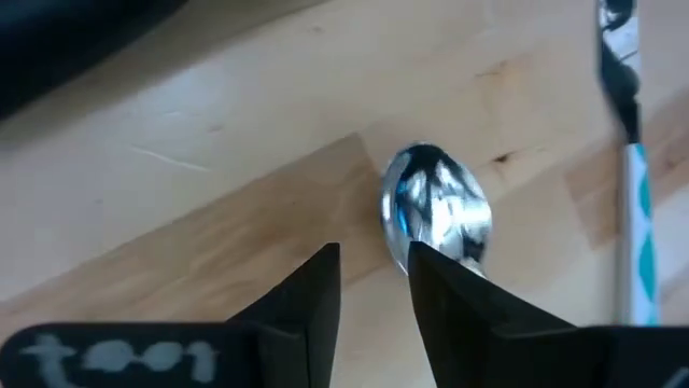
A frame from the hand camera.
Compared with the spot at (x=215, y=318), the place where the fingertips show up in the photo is higher.
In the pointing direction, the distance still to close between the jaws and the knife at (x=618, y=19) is 7 centimetres.
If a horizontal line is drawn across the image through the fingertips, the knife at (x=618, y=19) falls above it.
